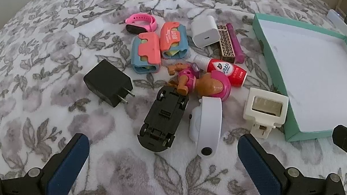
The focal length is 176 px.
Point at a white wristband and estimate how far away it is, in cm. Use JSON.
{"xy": [204, 125], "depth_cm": 14.7}
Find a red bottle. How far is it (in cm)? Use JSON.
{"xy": [224, 70], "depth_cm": 21.8}
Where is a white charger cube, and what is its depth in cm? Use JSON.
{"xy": [204, 31], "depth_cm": 25.0}
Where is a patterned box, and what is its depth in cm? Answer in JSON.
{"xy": [226, 44], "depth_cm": 25.4}
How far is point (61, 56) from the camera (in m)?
0.290
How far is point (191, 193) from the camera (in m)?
0.150
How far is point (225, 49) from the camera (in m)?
0.246
